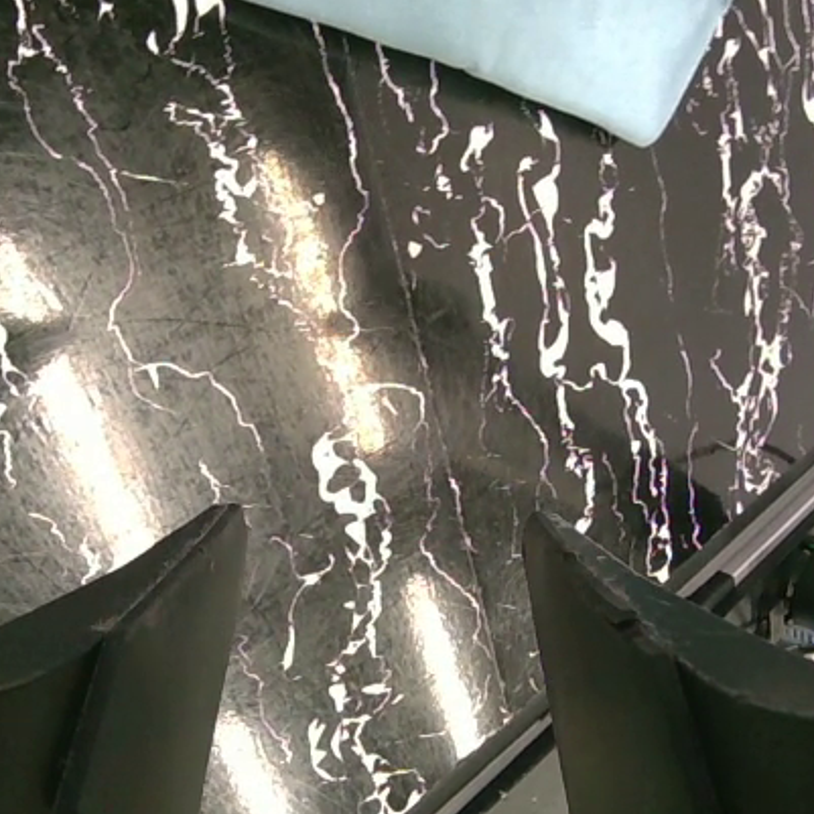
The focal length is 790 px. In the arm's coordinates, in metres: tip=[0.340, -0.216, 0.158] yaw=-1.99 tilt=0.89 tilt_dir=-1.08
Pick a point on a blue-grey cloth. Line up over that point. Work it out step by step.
Blue-grey cloth: pixel (589, 19)
Going straight down, the gripper lands at: (118, 405)
Offset right in the image ~ 0.183 m
Offset up in the image ~ 0.144 m
Image right, in the arm's axes = (cos(yaw), sin(yaw)) = (cos(-1.99), sin(-1.99)) = (-0.407, -0.913)
Image up, in the arm's axes = (-sin(yaw), cos(yaw)) = (0.913, -0.407)
Move = offset right * image right + offset up * image up = 0.183 * (-0.407, -0.913) + 0.144 * (0.913, -0.407) = (0.057, -0.226) m
Goal = tip + move = (0.340, -0.216) + (0.057, -0.226) = (0.397, -0.442) m
Distance to move = sqrt(0.057**2 + (-0.226)**2) = 0.233 m
Lined up to begin with (within 0.02 m)? 0.233 >= 0.02, so no
